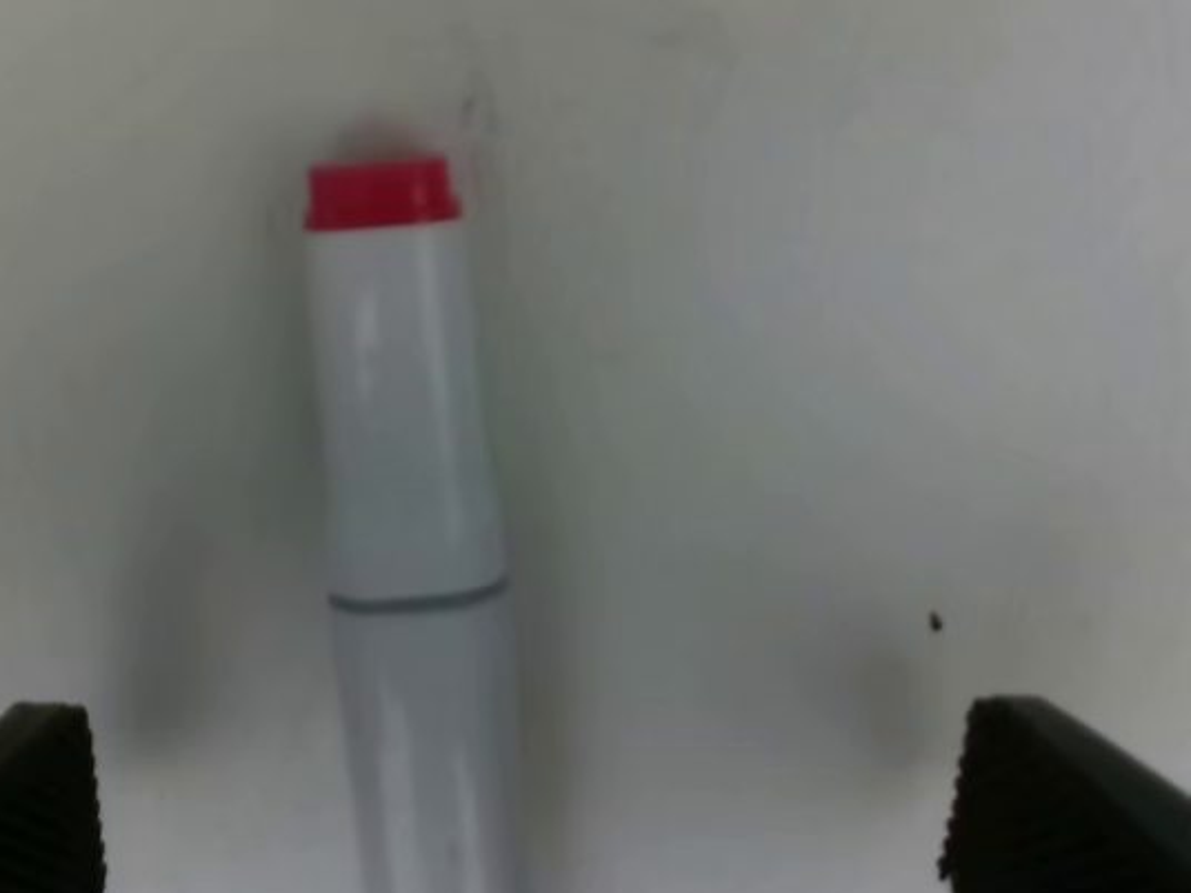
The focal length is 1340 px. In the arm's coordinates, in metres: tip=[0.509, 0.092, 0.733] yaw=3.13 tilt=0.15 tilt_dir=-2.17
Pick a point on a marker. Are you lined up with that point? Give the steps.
Marker: at (414, 609)
Spot straight below the gripper: (523, 714)
Offset right in the image ≈ -0.010 m
Offset up in the image ≈ 0.013 m
Image right, in the arm's axes = (cos(yaw), sin(yaw)) = (cos(3.13), sin(3.13)) = (-1.000, 0.012)
Image up, in the arm's axes = (-sin(yaw), cos(yaw)) = (-0.012, -1.000)
Move = offset right × image right + offset up × image up = -0.010 × (-1.000, 0.012) + 0.013 × (-0.012, -1.000) = (0.010, -0.013) m
Target = tip + move = (0.509, 0.092) + (0.010, -0.013) = (0.519, 0.079) m
Length of the move = √(0.010² + (-0.013)²) = 0.016 m
Lined up (within 0.02 m)? 0.016 < 0.02, so yes
